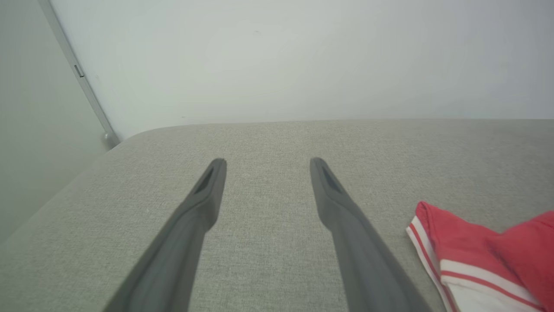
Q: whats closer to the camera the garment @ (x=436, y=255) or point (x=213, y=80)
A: garment @ (x=436, y=255)
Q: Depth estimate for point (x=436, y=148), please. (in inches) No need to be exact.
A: 13
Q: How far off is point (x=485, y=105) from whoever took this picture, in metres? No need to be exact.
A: 0.59
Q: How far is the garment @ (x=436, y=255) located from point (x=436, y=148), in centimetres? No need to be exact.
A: 21
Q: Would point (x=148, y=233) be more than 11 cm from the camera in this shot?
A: yes
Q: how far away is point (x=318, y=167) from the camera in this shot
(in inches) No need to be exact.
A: 4
